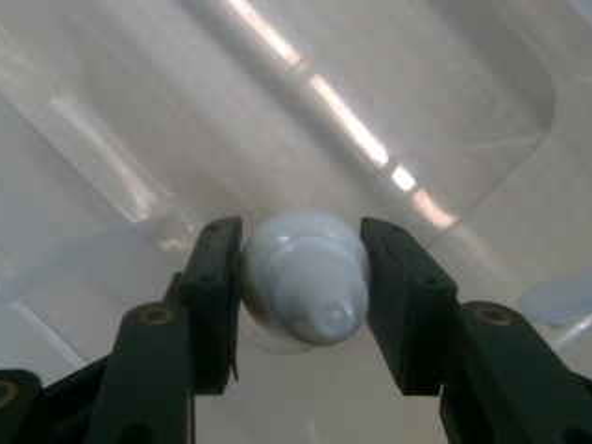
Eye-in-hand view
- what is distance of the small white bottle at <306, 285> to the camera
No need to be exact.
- Approximately 3 inches.
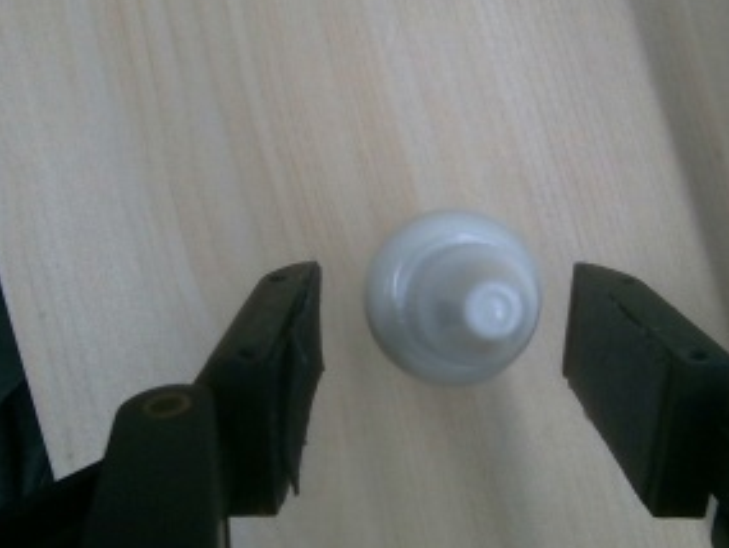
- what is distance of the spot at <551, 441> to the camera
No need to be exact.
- Approximately 6 inches.
